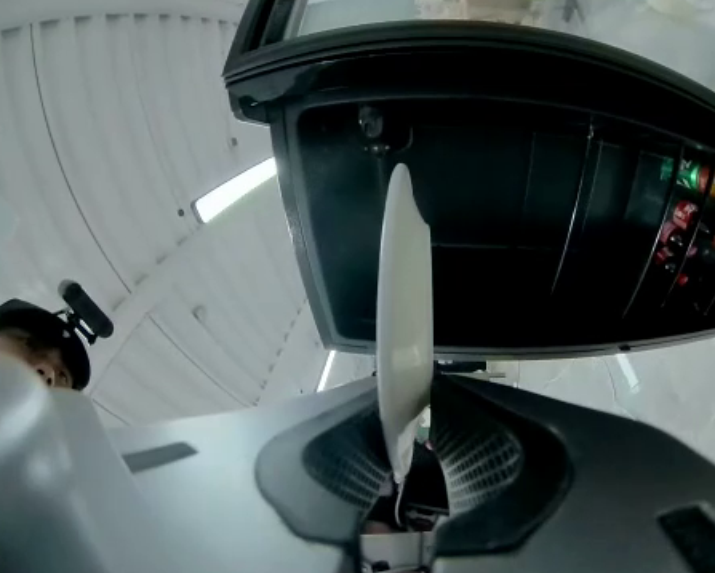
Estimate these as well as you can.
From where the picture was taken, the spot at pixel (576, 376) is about 996 mm away.
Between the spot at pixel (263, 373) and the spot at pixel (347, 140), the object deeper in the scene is the spot at pixel (263, 373).
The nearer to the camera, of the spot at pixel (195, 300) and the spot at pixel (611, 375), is the spot at pixel (611, 375).
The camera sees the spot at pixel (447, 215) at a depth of 510 mm.
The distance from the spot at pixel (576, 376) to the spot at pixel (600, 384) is 236 mm.
